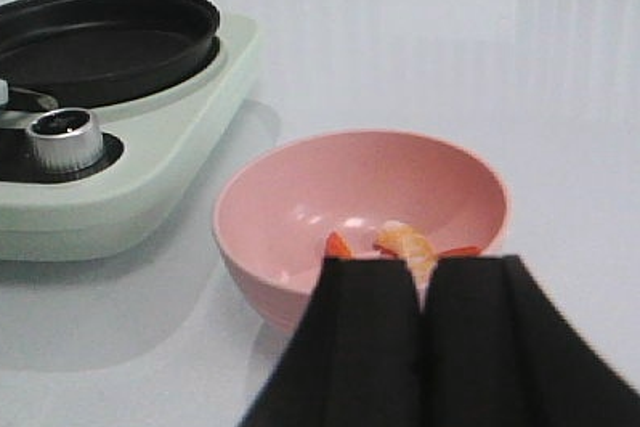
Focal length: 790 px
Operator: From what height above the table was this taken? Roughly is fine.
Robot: 25 cm
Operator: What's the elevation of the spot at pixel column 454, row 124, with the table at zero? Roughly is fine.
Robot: 0 cm
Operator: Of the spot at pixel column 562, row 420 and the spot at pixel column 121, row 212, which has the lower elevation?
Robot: the spot at pixel column 121, row 212
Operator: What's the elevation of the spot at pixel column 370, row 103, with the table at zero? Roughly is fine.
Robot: 0 cm
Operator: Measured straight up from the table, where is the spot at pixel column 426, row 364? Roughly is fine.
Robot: 18 cm
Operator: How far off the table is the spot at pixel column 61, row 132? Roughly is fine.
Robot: 8 cm
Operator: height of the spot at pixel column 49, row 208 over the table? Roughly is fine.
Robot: 6 cm
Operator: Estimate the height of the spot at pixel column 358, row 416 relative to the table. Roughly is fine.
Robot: 19 cm
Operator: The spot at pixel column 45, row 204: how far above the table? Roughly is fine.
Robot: 6 cm
